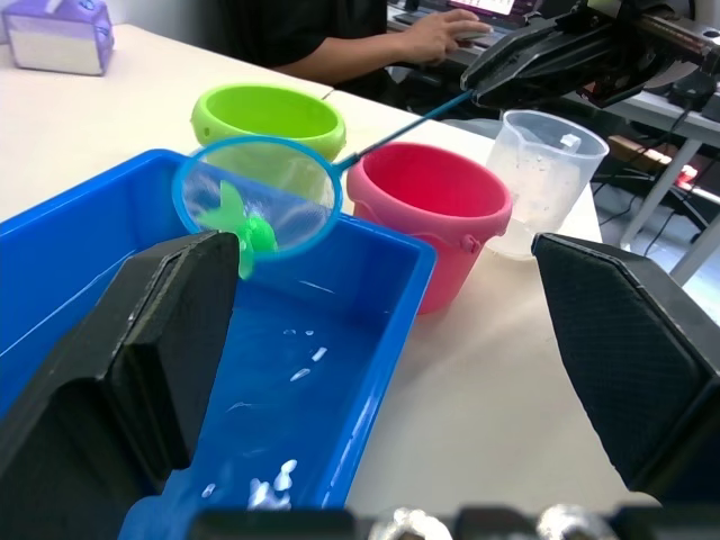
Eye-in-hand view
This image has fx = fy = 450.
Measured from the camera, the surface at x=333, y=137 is 0.332 meters away.
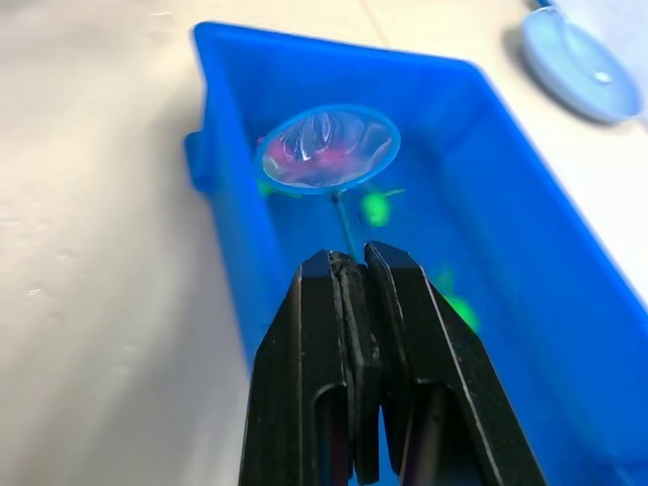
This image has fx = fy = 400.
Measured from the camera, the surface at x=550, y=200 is 0.243 meters away.
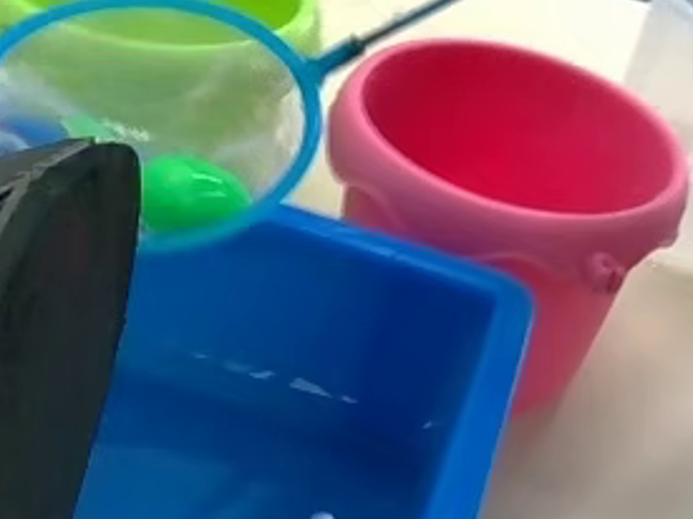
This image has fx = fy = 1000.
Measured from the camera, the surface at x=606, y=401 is 0.339 meters away.
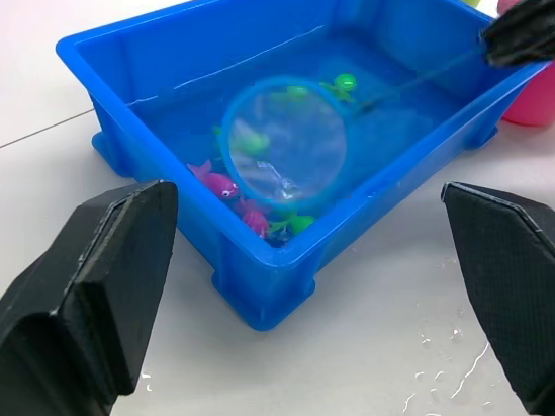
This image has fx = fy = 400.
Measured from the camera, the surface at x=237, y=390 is 0.202 meters away.
